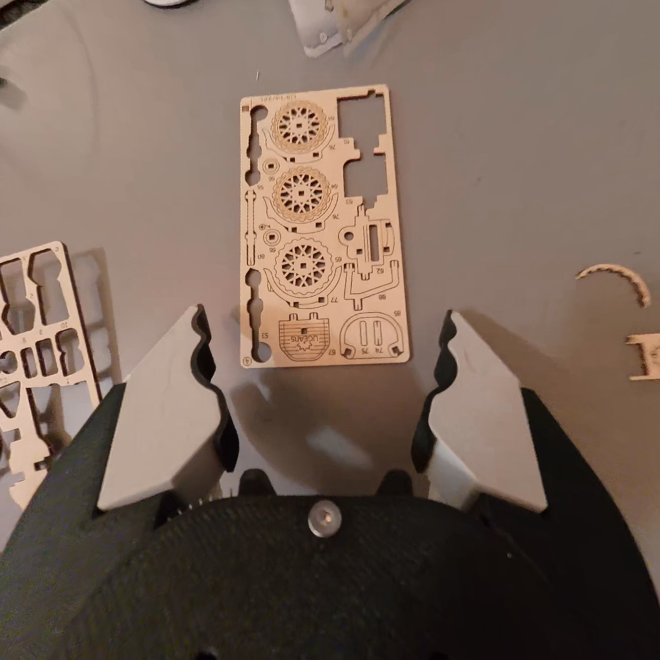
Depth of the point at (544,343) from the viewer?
approximately 14.3 centimetres
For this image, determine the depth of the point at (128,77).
approximately 18.2 centimetres
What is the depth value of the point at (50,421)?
approximately 15.5 centimetres
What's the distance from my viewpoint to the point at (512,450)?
approximately 6.6 centimetres
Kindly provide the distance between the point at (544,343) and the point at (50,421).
approximately 27.2 centimetres
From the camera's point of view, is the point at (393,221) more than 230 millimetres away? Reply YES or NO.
NO
